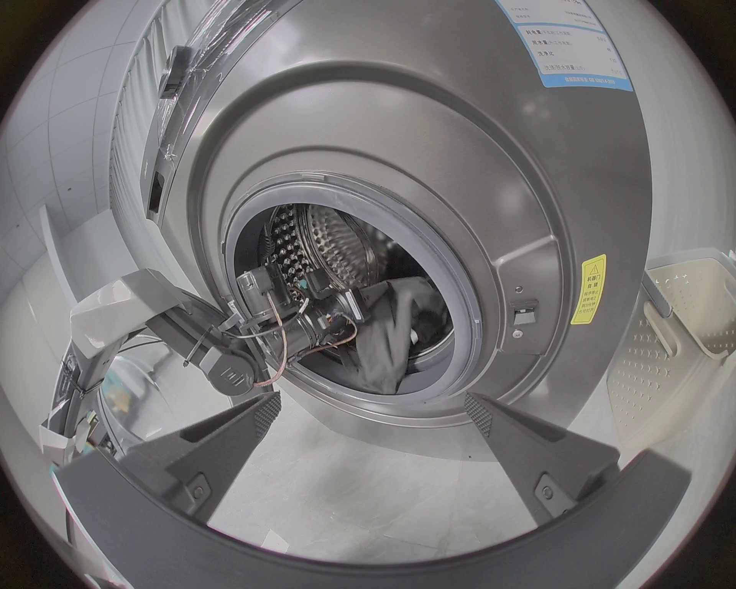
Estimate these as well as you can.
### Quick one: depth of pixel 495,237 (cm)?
10.6 cm.

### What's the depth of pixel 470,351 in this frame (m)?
0.161 m.

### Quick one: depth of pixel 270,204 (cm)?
14.4 cm.

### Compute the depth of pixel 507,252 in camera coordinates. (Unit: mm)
107 mm.

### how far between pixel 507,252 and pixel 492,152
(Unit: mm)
60 mm.

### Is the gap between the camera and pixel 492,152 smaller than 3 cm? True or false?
False.

